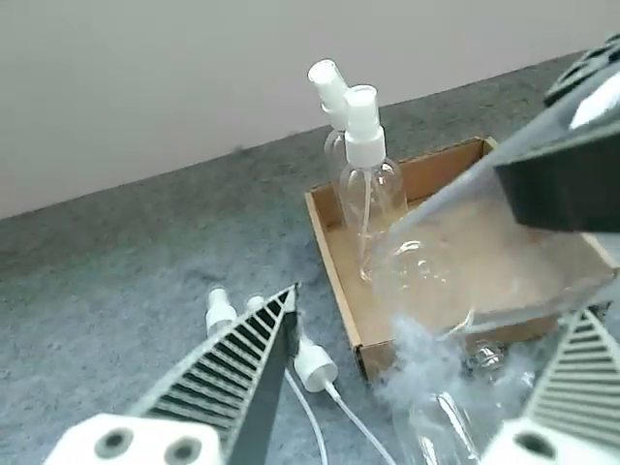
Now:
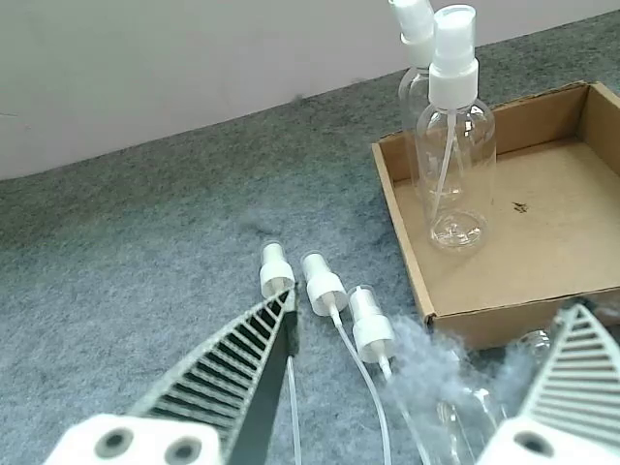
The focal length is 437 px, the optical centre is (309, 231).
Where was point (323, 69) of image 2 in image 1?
[260, 123]
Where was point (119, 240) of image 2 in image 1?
[63, 293]
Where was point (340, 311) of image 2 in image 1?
hidden
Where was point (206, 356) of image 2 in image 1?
on the gripper
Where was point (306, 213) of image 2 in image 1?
[248, 258]
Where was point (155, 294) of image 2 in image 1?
[102, 345]
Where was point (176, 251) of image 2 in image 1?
[123, 301]
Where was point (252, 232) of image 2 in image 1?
[197, 279]
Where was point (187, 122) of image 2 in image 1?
[131, 174]
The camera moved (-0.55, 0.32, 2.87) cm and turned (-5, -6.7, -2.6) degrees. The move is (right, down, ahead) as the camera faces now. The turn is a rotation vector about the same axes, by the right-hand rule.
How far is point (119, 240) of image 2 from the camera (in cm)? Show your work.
Match in image 1: (63, 293)
Lens distortion: small
Without the rotation = (63, 293) rotated by (5, 6.7, 2.6) degrees = (126, 243)
Shift in x = 126 - 119 = 7 px, too small to triangulate
Depth ≈ 37.8 cm
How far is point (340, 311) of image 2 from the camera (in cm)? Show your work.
Match in image 1: hidden, so can't triangulate
Depth ≈ 26.5 cm
